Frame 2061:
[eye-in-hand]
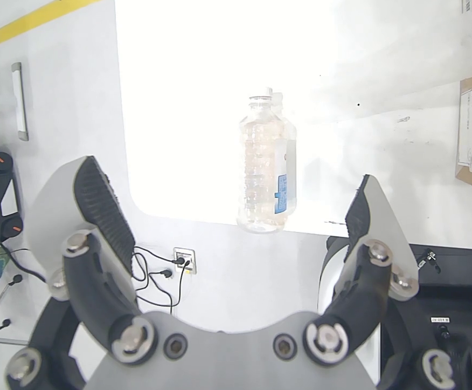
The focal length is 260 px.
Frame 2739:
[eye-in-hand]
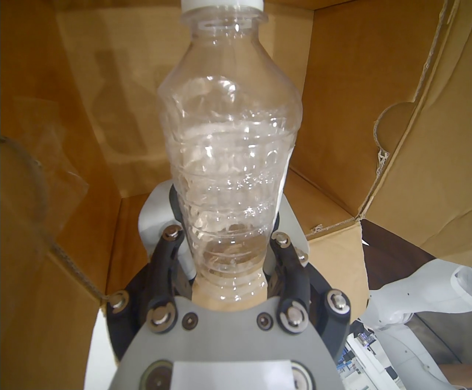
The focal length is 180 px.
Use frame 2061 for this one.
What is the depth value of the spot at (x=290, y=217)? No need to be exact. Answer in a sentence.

That's 367 mm.

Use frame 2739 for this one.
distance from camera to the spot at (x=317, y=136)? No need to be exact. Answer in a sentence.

I'd say 256 mm.

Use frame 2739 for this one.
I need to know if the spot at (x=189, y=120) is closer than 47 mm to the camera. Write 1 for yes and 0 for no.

0

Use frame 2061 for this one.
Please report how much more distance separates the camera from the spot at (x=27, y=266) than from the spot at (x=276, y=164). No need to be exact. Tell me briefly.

About 1451 mm.

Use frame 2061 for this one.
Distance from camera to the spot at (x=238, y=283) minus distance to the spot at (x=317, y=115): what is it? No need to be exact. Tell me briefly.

802 mm, approximately.

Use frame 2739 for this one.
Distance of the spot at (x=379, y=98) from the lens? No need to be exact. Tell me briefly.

Maybe 169 mm.

